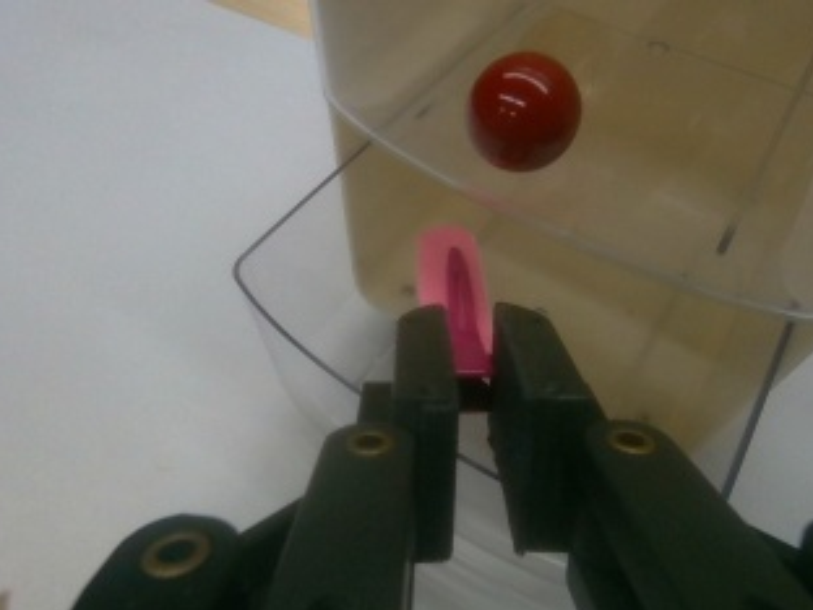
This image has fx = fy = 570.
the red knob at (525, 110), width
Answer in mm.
17 millimeters
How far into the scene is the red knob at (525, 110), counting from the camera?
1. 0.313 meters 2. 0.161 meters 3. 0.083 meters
3
